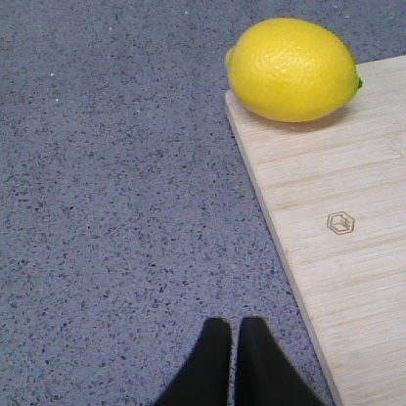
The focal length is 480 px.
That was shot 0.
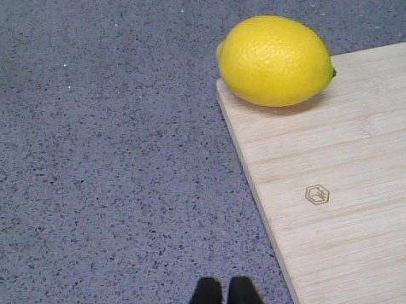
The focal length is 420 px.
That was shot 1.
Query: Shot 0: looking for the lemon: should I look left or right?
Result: Right
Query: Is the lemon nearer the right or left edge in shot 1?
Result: Right
